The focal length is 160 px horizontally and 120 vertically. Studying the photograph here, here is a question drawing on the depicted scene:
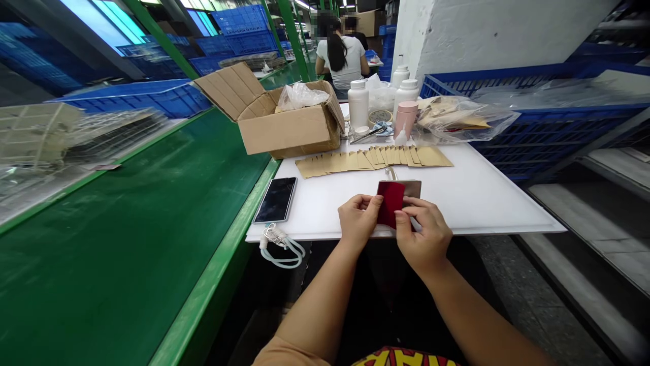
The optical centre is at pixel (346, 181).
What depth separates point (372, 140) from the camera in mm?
567

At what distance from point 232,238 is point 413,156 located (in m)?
0.51

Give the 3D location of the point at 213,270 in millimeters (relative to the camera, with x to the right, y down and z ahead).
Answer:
(-242, 214, 297)

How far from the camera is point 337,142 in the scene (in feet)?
1.61

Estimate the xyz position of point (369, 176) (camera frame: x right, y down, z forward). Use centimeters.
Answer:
(6.2, -2.1, 42.6)

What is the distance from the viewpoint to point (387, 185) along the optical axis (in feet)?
0.92

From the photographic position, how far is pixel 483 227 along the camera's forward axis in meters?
0.31

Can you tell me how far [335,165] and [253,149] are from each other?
0.21 metres

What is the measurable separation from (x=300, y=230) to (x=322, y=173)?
7.84 inches

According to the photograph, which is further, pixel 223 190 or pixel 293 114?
pixel 223 190

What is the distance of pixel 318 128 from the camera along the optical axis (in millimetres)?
380

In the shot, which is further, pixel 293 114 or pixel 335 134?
pixel 335 134

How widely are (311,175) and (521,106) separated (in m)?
0.84

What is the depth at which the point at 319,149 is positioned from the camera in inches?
19.46

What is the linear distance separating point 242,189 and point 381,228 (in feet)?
1.28

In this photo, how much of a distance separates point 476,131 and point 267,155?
655 millimetres

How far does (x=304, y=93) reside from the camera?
1.678ft

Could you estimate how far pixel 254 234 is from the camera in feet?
1.09

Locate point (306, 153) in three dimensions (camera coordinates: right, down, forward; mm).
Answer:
(-124, -121, 508)

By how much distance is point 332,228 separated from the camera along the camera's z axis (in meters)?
0.33
